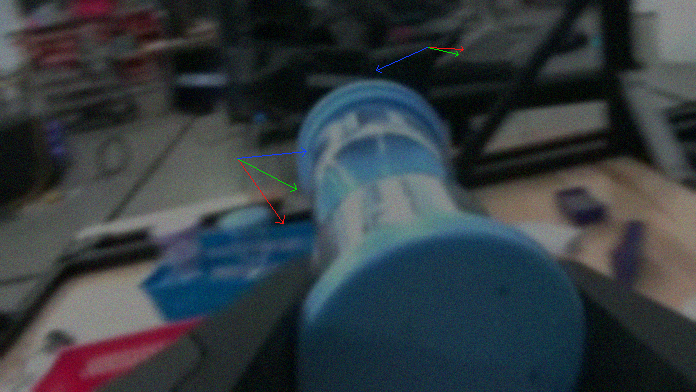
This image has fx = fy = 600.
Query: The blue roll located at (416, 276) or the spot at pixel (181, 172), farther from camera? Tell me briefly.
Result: My answer is the spot at pixel (181, 172).
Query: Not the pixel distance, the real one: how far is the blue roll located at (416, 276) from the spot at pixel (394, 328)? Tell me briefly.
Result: Just about 0.008 metres.
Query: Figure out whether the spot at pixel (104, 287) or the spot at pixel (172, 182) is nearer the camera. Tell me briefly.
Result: It looks like the spot at pixel (104, 287) is nearer.
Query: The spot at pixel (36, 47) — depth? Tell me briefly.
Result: I'd estimate 4.246 metres.
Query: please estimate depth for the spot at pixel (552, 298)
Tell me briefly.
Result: Close to 0.084 metres.
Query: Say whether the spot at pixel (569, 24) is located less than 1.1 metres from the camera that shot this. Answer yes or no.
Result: Yes.
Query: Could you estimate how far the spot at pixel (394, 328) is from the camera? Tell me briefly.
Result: It's about 0.083 metres away.
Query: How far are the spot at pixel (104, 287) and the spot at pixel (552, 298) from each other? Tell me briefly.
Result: About 0.765 metres apart.
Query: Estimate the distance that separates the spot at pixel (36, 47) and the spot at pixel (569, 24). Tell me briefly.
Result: ~4.389 metres
